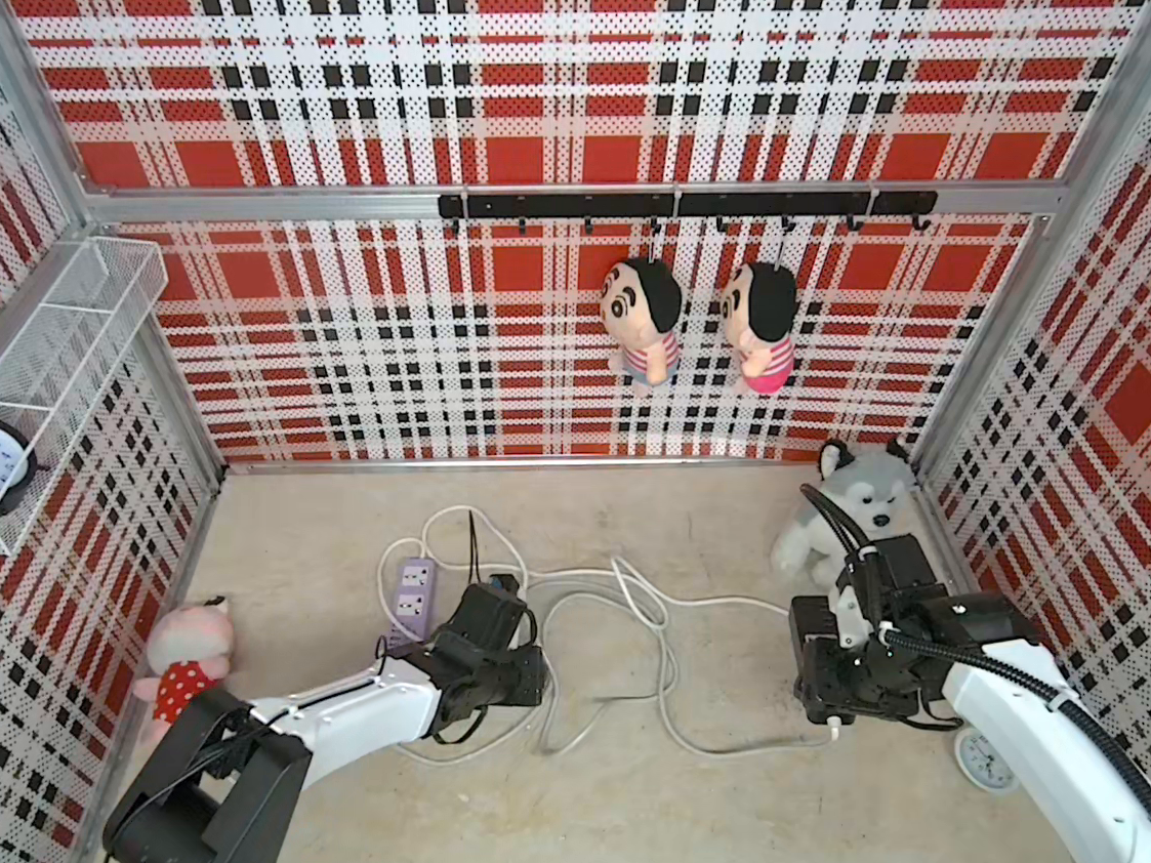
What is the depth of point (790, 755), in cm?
92.1
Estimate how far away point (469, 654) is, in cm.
72.1
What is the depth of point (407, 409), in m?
1.214
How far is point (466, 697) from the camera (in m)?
0.690
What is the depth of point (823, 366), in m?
1.151
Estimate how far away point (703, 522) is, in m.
1.169
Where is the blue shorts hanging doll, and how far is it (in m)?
(642, 298), 0.925 m
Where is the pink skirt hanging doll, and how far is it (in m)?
(759, 304), 0.949 m
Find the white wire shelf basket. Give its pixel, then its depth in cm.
(108, 292), 91.2 cm
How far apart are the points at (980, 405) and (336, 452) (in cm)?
102.3
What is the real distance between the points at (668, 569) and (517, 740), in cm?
34.6
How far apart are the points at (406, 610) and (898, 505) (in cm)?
66.1
